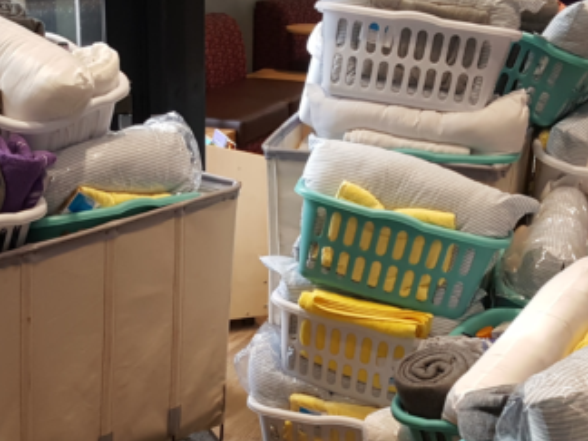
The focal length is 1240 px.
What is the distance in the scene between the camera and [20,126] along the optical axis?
8.02 ft

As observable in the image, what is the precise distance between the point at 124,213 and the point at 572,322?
0.94 m

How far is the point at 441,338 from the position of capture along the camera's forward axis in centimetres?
258

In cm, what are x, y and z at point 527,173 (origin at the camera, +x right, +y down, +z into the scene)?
(63, -13, 343)

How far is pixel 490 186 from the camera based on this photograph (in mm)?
3045

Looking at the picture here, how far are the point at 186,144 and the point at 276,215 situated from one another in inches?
21.1

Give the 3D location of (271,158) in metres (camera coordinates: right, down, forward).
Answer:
(-0.06, -0.16, 3.25)

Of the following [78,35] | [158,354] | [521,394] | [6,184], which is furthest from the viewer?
[78,35]

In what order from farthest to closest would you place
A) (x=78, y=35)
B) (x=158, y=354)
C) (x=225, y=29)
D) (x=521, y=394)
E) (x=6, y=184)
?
(x=225, y=29), (x=78, y=35), (x=158, y=354), (x=6, y=184), (x=521, y=394)

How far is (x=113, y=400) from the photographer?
8.85 feet

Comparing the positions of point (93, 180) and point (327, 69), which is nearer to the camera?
point (93, 180)

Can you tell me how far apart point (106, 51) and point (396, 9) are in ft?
2.58

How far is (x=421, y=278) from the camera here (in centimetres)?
281

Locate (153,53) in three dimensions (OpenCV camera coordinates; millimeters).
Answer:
(-415, -489, 3664)

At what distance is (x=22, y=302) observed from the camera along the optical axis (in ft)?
7.89

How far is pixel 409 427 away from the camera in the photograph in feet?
8.20

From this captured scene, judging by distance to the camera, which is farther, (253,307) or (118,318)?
(253,307)

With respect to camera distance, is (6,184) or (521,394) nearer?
(521,394)

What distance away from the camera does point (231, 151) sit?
13.5 ft

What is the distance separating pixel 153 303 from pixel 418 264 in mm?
599

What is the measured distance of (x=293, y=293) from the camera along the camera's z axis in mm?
2999

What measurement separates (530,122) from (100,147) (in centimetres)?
122

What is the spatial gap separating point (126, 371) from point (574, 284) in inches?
38.8
